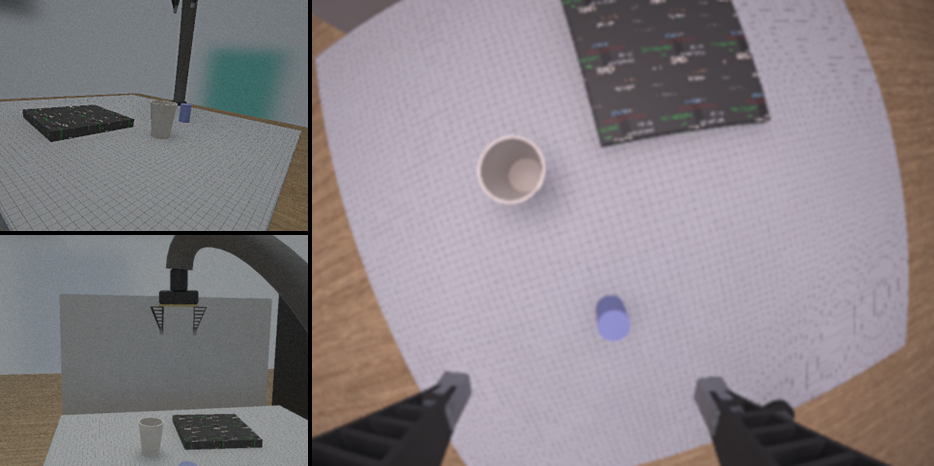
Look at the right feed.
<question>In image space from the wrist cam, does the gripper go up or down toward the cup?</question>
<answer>up</answer>
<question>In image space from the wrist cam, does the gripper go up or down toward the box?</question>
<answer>up</answer>
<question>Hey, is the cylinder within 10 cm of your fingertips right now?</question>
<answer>nope</answer>
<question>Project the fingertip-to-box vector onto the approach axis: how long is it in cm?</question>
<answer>34.2 cm</answer>
